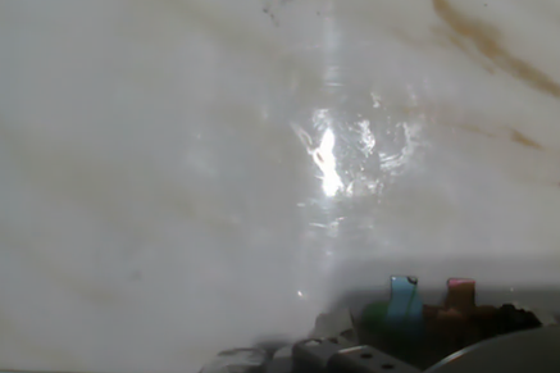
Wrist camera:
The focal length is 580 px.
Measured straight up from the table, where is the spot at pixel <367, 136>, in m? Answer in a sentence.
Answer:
Its height is 0.000 m.
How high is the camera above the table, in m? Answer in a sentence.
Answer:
The camera is at 0.222 m.
